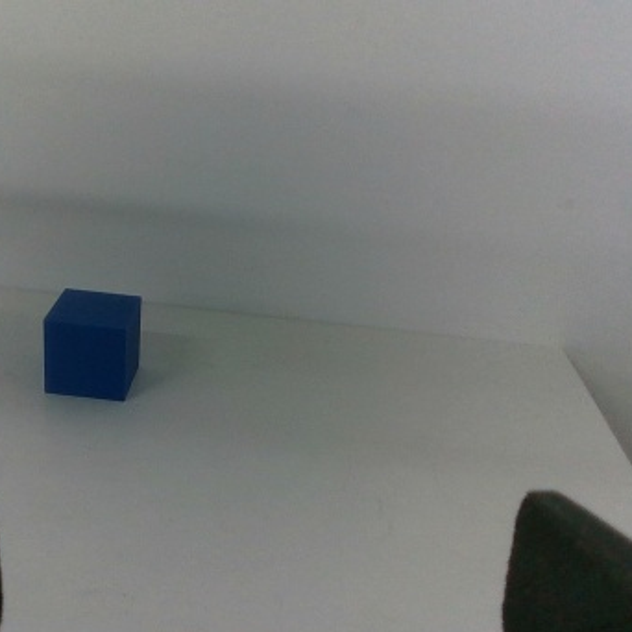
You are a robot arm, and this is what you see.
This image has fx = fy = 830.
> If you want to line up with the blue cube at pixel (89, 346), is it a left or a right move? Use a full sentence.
From the hand's current position, the blue cube at pixel (89, 346) is to the left.
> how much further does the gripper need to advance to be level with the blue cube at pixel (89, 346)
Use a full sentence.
The remaining forward travel before the fingers are even with the blue cube at pixel (89, 346) is 36.5 centimetres.
